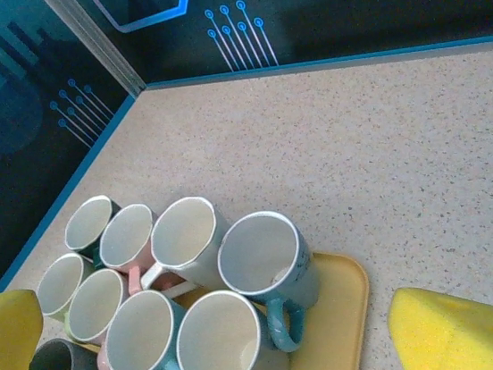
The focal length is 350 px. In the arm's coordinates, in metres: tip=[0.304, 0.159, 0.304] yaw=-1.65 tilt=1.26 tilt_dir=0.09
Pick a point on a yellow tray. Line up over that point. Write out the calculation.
Yellow tray: pixel (327, 360)
Spot straight below the gripper: below the image
Error right in the image: about -0.037 m
Error up in the image: about 0.061 m
Image right, in the arm's axes = (cos(yaw), sin(yaw)) = (cos(-1.65), sin(-1.65)) = (-0.079, -0.997)
Image up, in the arm's axes = (-sin(yaw), cos(yaw)) = (0.997, -0.079)
Move = error right * image right + error up * image up = -0.037 * (-0.079, -0.997) + 0.061 * (0.997, -0.079) = (0.064, 0.032) m
Goal = tip + move = (0.304, 0.159) + (0.064, 0.032) = (0.368, 0.191) m
Distance to move = sqrt(0.064^2 + 0.032^2) = 0.072 m
Lined up already (within 0.02 m)? 0.072 >= 0.02, so no
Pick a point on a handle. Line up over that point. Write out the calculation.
Handle: pixel (156, 271)
Spot straight below the gripper: below the image
Error right in the image: about -0.171 m
Error up in the image: about 0.144 m
Image right, in the arm's axes = (cos(yaw), sin(yaw)) = (cos(-1.65), sin(-1.65)) = (-0.079, -0.997)
Image up, in the arm's axes = (-sin(yaw), cos(yaw)) = (0.997, -0.079)
Move = error right * image right + error up * image up = -0.171 * (-0.079, -0.997) + 0.144 * (0.997, -0.079) = (0.157, 0.159) m
Goal = tip + move = (0.304, 0.159) + (0.157, 0.159) = (0.461, 0.318) m
Distance to move = sqrt(0.157^2 + 0.159^2) = 0.223 m
Lined up already (within 0.02 m)? 0.223 >= 0.02, so no
